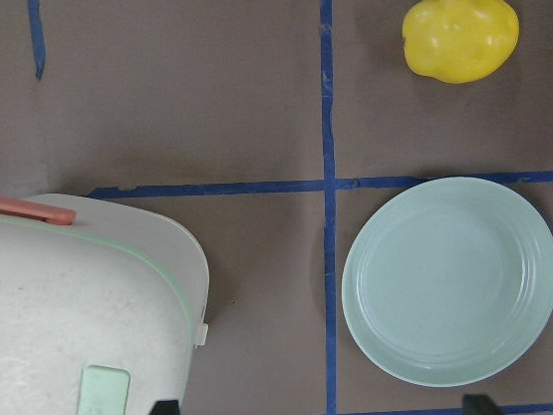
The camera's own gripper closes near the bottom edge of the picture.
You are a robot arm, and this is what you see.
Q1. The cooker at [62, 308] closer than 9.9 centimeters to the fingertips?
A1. No.

